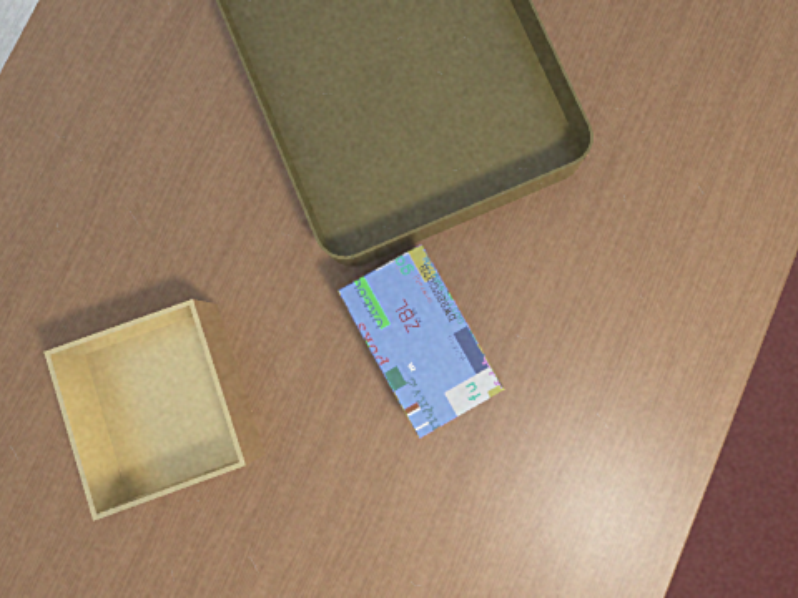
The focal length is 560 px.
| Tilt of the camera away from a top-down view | 8° |
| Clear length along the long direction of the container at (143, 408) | 11.1cm |
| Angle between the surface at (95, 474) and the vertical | 0° |
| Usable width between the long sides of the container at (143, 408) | 9.8cm |
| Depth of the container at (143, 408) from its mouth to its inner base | 3.6cm |
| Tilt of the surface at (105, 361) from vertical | 90° |
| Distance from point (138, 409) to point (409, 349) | 21.0cm |
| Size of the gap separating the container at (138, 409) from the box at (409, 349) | 9.5cm |
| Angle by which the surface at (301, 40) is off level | 0° |
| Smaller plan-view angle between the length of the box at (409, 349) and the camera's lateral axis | 61° |
